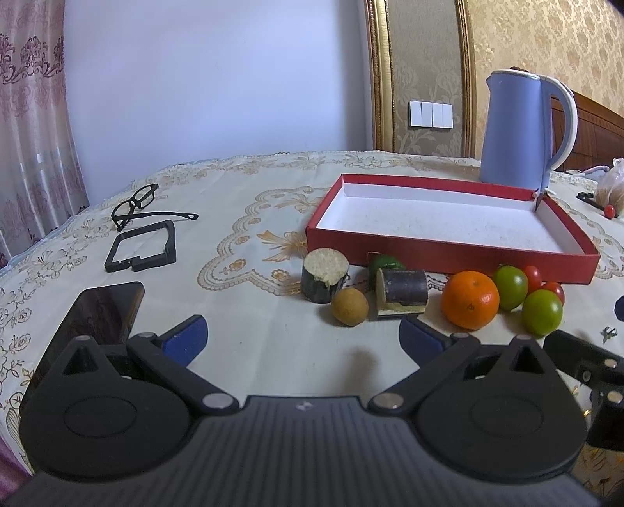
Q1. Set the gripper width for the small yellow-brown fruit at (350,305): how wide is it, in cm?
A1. 2.7 centimeters

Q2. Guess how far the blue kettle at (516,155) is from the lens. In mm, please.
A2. 397 millimeters

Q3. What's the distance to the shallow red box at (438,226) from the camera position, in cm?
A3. 32.2 centimeters

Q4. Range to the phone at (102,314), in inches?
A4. 8.1 inches

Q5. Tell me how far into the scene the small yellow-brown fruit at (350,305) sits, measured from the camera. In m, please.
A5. 0.193 meters

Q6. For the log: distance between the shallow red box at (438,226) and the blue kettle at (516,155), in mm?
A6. 267 millimeters

